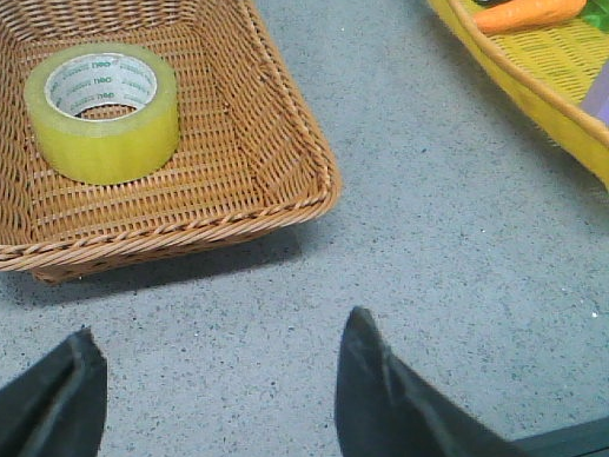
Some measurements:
To grasp the tape, the gripper must open about 10.4 centimetres.
Weighing the tape against the yellow basket seen at (547, 68) for camera distance, the nearer is the tape.
